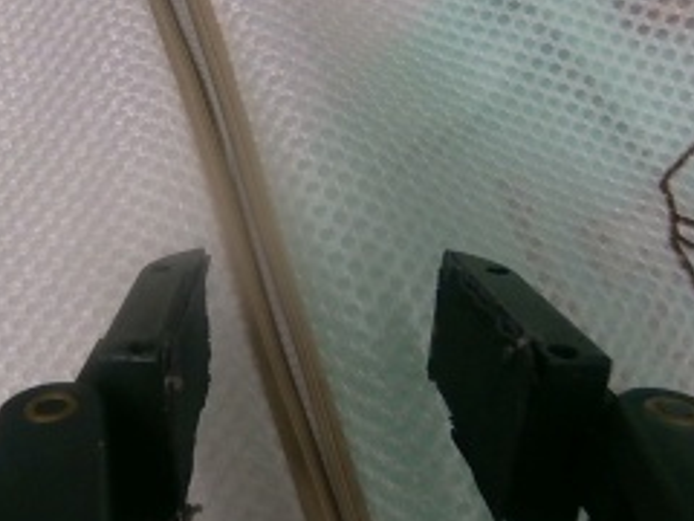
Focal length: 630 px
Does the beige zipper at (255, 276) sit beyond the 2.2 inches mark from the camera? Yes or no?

Yes.

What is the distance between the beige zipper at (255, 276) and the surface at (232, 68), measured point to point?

Around 2.2 inches.

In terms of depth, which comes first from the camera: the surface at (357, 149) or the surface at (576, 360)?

The surface at (576, 360).

